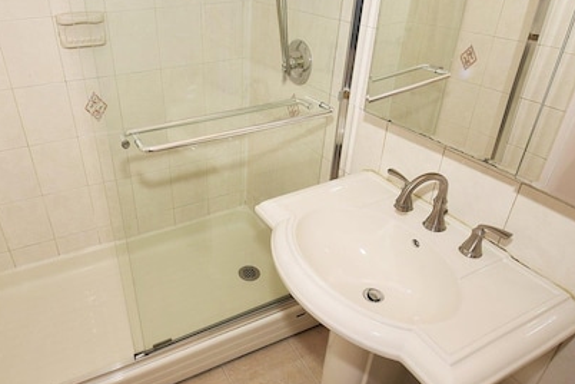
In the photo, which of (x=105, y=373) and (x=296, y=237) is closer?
(x=296, y=237)

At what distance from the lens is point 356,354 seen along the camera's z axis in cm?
118

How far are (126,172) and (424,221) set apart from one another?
109 centimetres

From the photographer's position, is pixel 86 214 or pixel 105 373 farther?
pixel 86 214

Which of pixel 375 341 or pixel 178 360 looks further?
pixel 178 360

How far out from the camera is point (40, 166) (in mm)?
1699

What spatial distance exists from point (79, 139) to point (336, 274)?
1.34 m

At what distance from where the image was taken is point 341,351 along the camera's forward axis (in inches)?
47.0

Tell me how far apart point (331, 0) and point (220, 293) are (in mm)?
1229

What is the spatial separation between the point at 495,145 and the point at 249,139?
97cm

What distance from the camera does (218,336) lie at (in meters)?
1.58

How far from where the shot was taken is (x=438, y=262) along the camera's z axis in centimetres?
108

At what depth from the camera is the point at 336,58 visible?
1455mm

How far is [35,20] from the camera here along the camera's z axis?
143 cm

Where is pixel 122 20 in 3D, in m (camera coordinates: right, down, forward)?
(-0.62, -0.64, 1.40)

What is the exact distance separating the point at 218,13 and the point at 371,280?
3.97 feet

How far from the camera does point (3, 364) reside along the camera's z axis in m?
1.46

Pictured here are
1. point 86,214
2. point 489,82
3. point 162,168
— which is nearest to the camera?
point 489,82

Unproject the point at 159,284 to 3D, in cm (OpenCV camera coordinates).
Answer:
(-54, 38, 164)

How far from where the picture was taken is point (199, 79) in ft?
5.44

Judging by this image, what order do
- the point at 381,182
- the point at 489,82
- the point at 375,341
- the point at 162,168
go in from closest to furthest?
the point at 375,341, the point at 489,82, the point at 381,182, the point at 162,168

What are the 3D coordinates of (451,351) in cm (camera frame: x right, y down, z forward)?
(29, 29, 82)

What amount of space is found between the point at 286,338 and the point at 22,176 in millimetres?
1396
